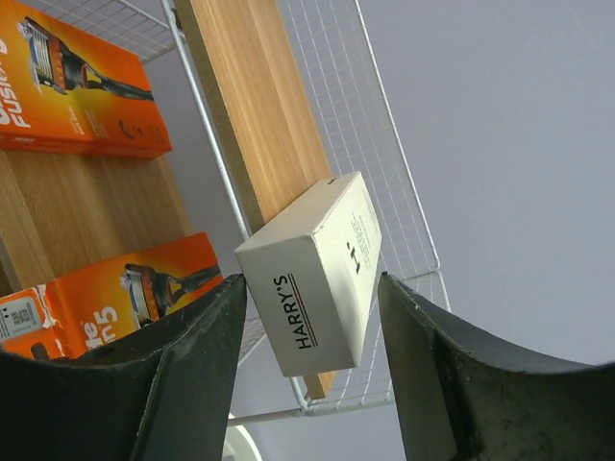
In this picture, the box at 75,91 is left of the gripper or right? left
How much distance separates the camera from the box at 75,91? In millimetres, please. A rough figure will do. 280 millimeters
